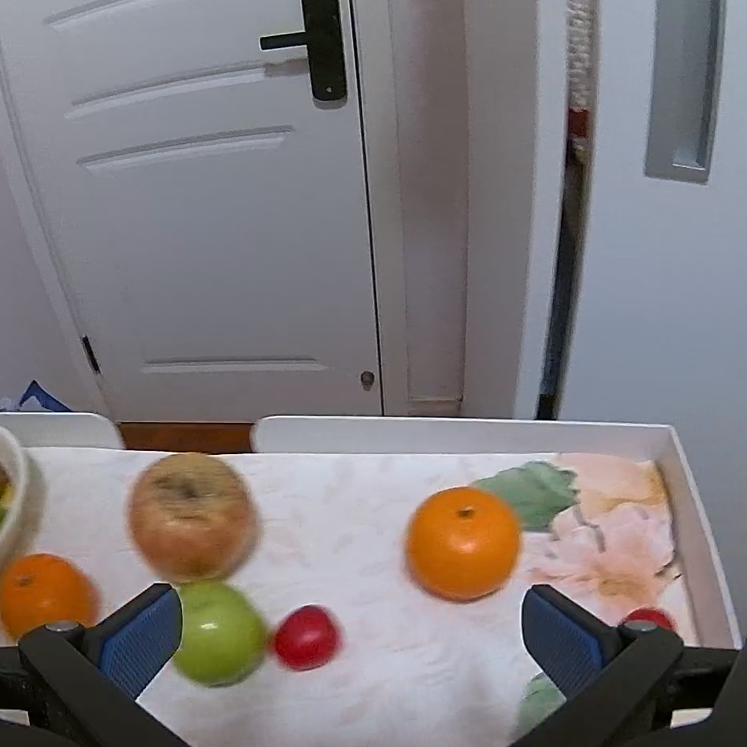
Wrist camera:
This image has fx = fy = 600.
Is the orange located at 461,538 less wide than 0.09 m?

yep

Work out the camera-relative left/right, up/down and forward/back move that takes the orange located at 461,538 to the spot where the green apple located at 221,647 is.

0.115 m to the left, 0.047 m down, 0.029 m back

